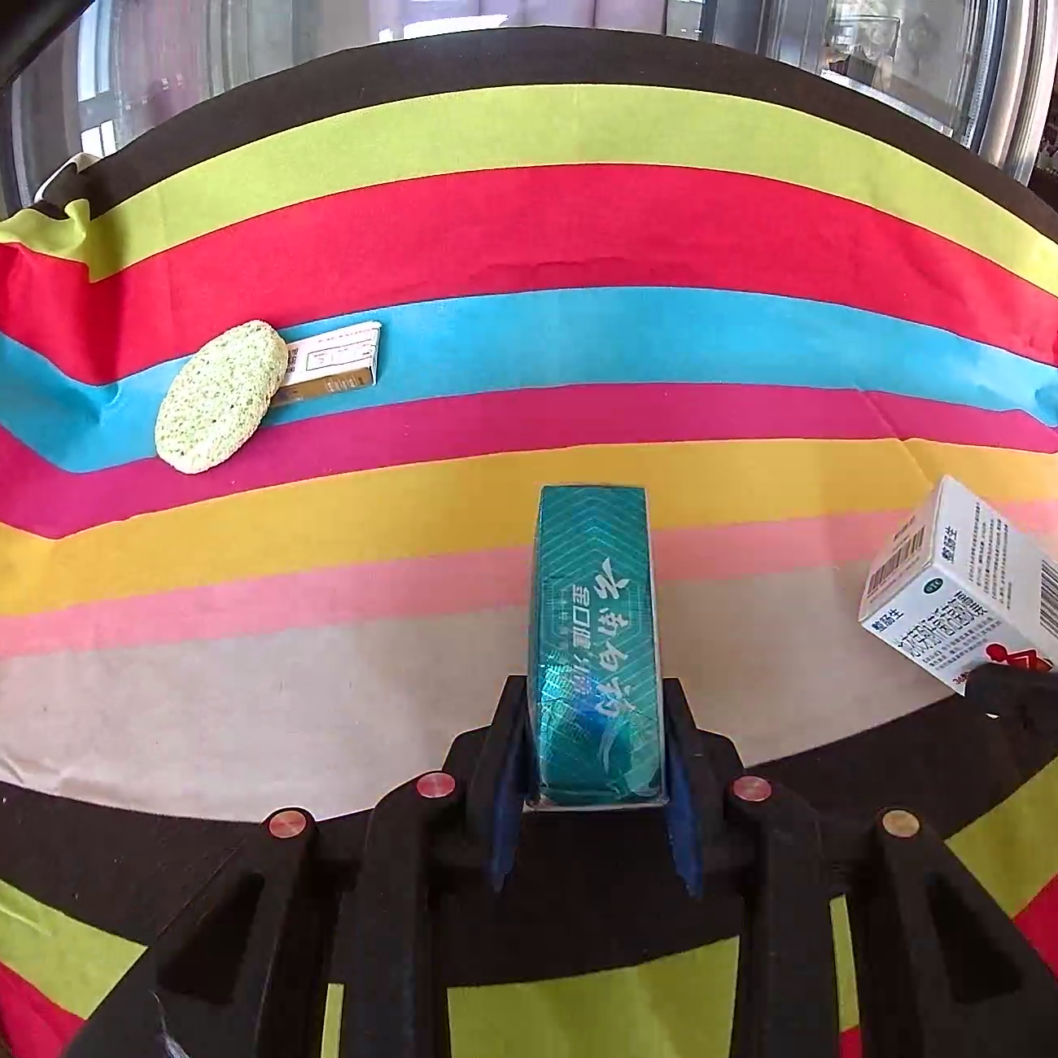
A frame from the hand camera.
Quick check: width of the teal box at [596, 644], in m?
0.025
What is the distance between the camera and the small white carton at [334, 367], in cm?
19.6
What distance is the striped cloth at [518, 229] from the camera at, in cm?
21.4
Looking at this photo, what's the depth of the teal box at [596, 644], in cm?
9.8
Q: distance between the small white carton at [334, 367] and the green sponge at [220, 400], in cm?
5.7
